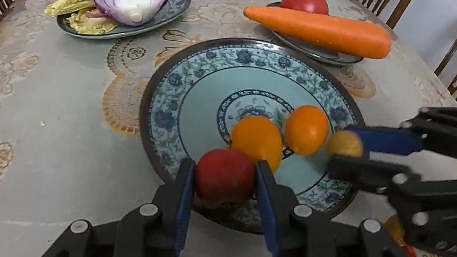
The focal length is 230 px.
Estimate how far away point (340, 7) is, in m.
0.414
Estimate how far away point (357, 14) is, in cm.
41.1
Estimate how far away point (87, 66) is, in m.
0.196
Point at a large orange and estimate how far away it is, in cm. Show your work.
Pixel: (254, 135)
Endpoints: (235, 125), (281, 153)
Size in the image = sqrt((281 - 235)^2 + (153 - 125)^2) = 54 px
Physical size ≈ 3.3 cm
Depth = focal length * physical size / size in the image = 230 * 3.3 / 54 = 14.1 cm
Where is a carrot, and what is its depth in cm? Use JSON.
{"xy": [347, 36], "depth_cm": 22.0}
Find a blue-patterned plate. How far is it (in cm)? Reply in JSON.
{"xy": [216, 82], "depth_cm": 19.7}
